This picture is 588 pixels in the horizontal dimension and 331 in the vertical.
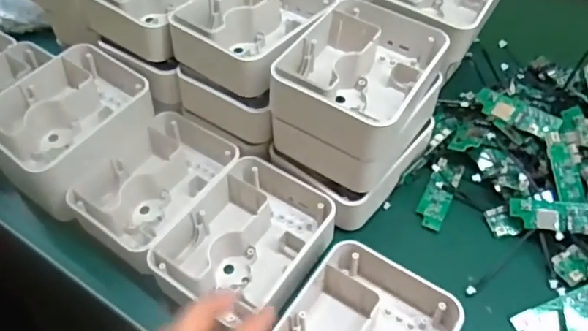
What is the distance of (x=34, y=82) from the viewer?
1.452 feet

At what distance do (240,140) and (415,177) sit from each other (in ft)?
0.517

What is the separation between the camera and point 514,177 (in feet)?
1.391

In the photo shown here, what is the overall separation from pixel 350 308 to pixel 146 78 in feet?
0.855

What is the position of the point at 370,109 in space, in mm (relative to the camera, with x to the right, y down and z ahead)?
(58, -43, 392)

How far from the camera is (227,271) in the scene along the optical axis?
0.412 meters

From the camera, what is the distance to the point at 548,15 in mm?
619

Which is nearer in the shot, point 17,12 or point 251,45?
point 251,45

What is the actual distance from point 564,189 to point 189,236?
11.88 inches

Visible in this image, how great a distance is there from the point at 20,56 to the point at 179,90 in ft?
0.719

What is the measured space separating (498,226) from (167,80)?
0.305 m

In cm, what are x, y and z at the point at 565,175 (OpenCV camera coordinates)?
(21.7, 0.7, 42.4)

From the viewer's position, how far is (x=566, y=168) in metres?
0.426

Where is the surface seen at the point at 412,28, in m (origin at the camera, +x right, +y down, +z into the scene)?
(0.097, -0.114, 0.420)

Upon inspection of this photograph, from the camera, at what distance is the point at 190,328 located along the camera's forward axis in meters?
0.291

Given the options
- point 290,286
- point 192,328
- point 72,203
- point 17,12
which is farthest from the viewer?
point 17,12

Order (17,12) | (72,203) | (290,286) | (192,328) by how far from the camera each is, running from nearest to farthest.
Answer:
(192,328) < (290,286) < (72,203) < (17,12)

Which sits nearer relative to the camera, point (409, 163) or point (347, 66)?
point (347, 66)

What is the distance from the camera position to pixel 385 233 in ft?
1.422

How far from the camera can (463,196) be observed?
0.446 metres

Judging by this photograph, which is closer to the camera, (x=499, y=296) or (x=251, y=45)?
(x=499, y=296)

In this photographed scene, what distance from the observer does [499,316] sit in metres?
0.388

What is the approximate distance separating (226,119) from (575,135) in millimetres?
286
